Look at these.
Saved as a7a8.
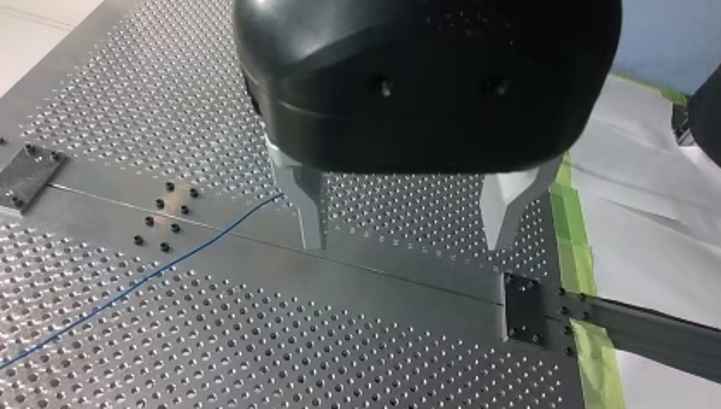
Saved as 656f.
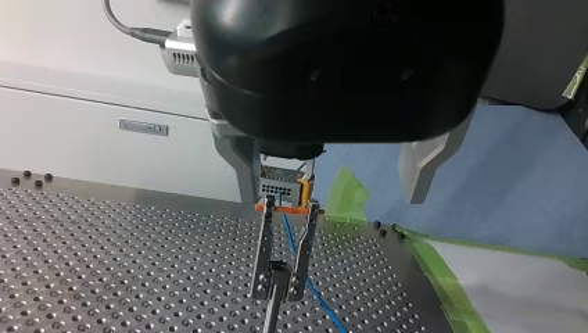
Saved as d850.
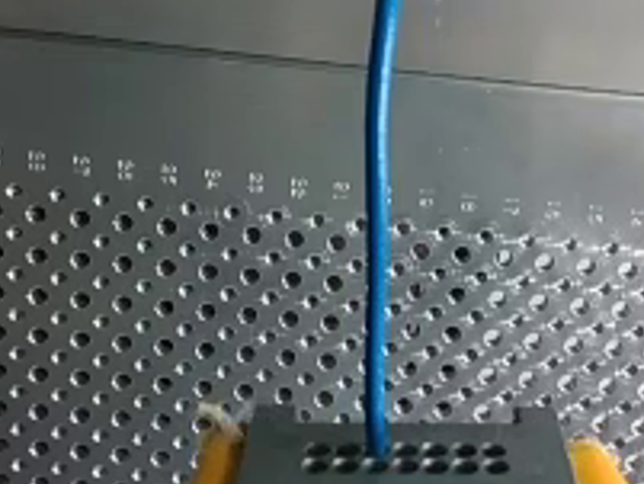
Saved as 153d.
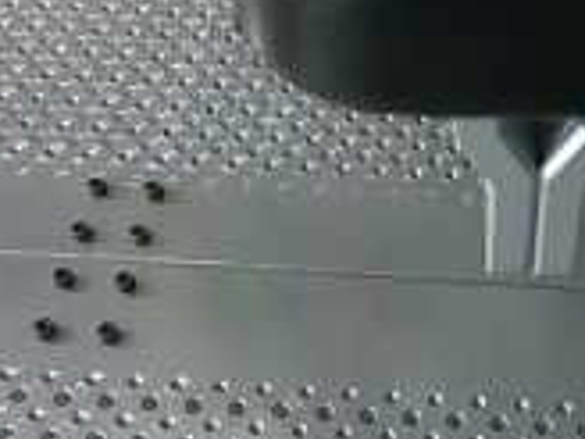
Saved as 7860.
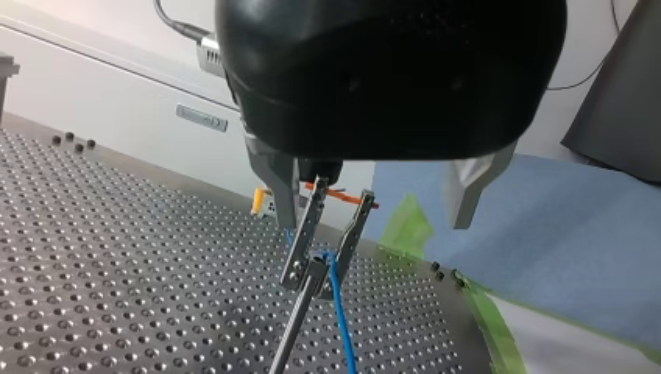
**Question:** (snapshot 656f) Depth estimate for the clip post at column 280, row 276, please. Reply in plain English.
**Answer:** The camera is 24.7 cm from the clip post at column 280, row 276.

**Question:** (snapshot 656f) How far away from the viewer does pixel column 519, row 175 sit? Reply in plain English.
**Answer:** Roughly 93.0 cm.

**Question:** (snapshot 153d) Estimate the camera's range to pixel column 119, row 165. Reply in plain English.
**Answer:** It's about 60.8 cm away.

